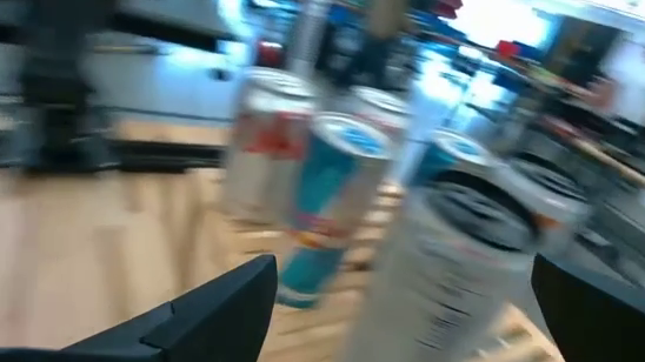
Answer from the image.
Along the horizontal axis, is the blue can at <348, 153> right of the end effector?
Answer:
no
Suppose the silver can at <278, 105> doesn't move. Would the gripper need to move left to come in line with it?
Answer:
yes
To avoid the silver can at <278, 105>, does the gripper need to move down or up in the image?
Answer:
down
Does pushing the gripper 40 cm ahead make its fingertips overshoot the silver can at <278, 105>?
Answer:
yes
moving the gripper 30 cm forward: do the fingertips end up short of the blue can at <348, 153>?
Answer:
no
